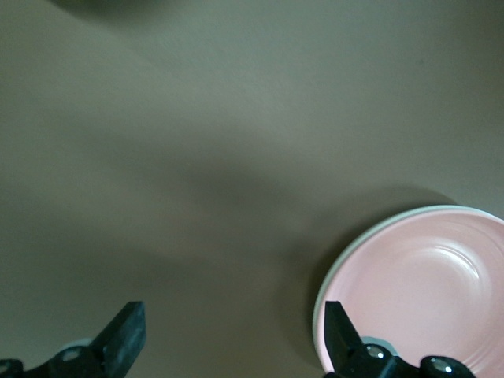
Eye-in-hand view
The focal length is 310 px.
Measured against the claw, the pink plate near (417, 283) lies right.
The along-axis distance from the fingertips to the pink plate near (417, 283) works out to 4.1 in.
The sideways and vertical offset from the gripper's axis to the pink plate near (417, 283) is 6.1 in to the right and 1.1 in down.
